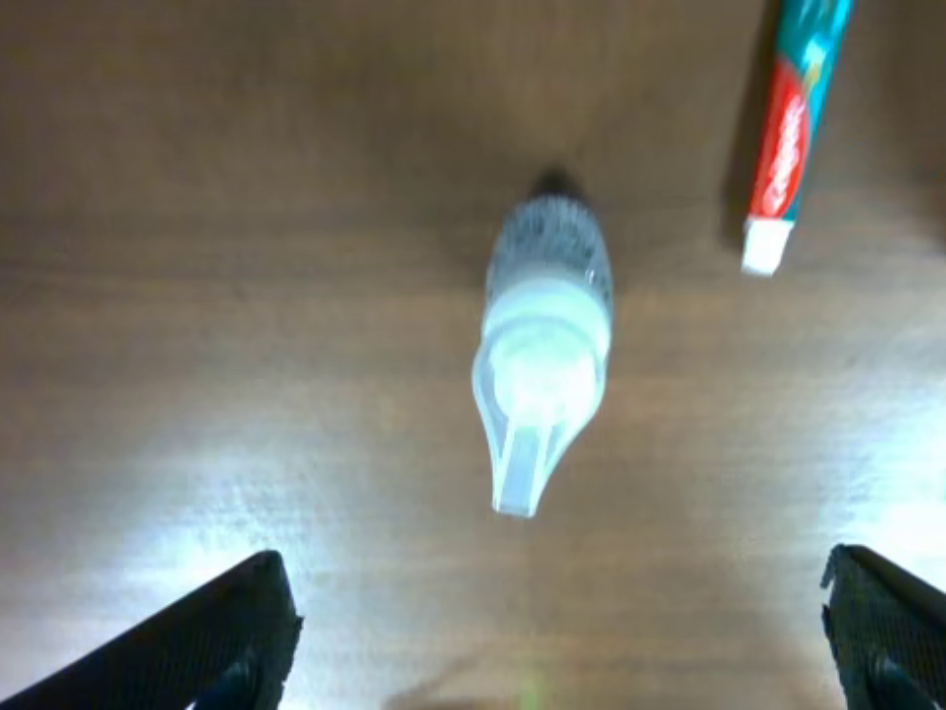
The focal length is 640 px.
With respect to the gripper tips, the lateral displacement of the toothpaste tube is ten centimetres right.
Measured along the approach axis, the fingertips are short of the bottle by nine centimetres.
